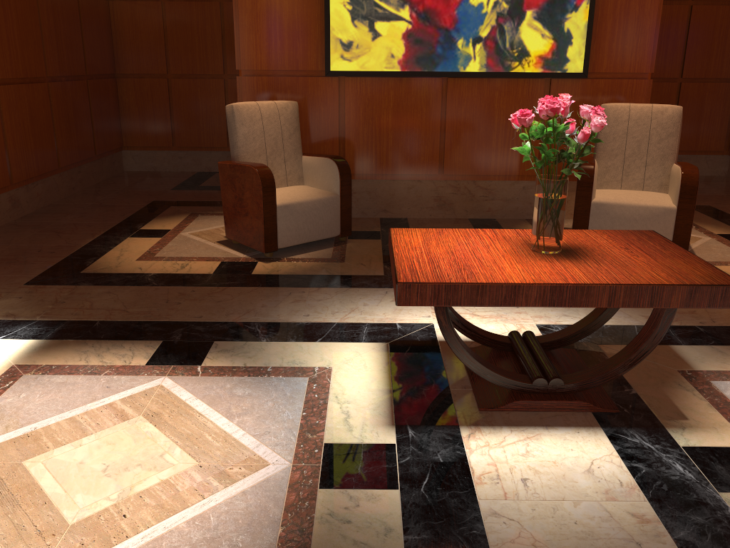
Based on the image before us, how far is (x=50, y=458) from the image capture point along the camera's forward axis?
2043mm

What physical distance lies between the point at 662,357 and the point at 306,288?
1843mm

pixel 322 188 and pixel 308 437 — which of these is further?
pixel 322 188

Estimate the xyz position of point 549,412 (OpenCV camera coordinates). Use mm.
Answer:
(681, 603, 2333)

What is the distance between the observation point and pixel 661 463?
204 centimetres

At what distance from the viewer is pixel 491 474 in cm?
198

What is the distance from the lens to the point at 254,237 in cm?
413

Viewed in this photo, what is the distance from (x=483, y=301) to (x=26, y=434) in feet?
5.33

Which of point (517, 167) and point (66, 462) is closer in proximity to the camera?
point (66, 462)

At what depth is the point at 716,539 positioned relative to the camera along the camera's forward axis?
1.71 meters

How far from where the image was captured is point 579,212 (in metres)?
4.29

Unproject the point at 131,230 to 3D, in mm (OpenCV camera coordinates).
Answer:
(-1770, -141, 4790)

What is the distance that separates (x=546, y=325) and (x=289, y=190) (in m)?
2.03

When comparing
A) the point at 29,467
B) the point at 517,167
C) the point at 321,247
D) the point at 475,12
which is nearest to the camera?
the point at 29,467

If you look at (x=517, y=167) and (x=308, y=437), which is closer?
(x=308, y=437)

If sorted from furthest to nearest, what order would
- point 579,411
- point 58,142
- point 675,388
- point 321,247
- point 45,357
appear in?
point 58,142 > point 321,247 > point 45,357 > point 675,388 > point 579,411

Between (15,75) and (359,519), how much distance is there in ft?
15.6

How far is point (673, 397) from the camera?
2440 mm

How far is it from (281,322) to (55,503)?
142cm

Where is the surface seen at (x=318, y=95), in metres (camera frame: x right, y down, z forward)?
(-0.36, -1.19, 4.92)

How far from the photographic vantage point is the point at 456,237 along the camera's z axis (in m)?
2.64

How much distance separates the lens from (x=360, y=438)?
7.09ft

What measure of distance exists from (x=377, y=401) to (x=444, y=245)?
660mm
